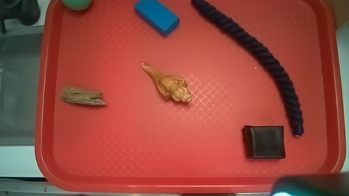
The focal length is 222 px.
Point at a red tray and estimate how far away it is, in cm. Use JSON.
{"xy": [189, 161], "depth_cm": 29.1}
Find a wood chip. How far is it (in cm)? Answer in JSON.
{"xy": [82, 97], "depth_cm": 27.8}
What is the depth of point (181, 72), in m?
0.299
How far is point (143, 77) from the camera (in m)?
0.297
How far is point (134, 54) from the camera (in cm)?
30.0
